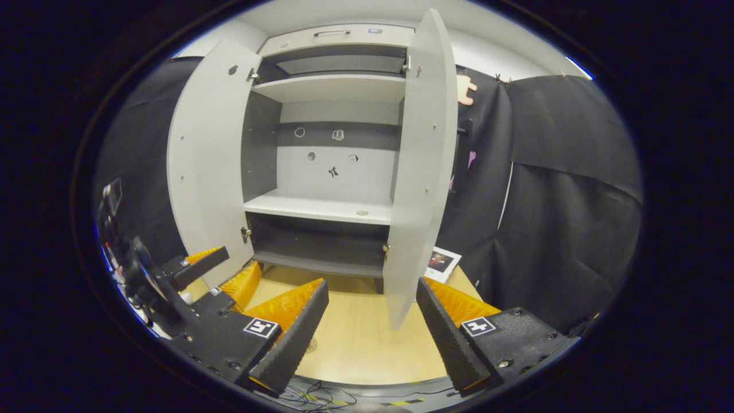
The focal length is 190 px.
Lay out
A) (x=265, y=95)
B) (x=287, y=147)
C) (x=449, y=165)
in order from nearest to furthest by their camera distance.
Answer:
(x=449, y=165) → (x=265, y=95) → (x=287, y=147)

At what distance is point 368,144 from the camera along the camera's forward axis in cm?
27.7

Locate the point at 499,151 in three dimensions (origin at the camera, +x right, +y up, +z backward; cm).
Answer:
(33.4, 17.1, -35.0)

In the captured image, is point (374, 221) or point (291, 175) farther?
point (291, 175)

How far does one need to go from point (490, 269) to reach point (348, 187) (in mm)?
506

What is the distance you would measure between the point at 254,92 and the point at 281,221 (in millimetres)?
254

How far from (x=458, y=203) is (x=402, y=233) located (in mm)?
325

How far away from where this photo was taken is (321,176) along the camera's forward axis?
29.6cm

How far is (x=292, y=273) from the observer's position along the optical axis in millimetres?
294

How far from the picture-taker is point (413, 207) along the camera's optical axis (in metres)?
0.138

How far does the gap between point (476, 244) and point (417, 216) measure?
17.51 inches

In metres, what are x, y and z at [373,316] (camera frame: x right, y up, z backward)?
(0.009, -0.175, -0.226)

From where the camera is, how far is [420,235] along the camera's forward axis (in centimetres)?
11.8

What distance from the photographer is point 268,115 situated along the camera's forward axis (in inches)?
8.32

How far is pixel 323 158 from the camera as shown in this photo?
0.285 metres

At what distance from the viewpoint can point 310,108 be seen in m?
0.250

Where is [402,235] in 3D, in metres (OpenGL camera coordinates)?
(0.033, -0.025, -0.162)

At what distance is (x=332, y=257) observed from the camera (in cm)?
27.4

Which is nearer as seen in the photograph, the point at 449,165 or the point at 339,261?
the point at 449,165

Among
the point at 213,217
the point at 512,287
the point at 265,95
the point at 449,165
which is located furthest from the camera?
the point at 512,287

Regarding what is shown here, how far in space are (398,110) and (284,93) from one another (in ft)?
0.593

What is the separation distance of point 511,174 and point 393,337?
1.581 ft
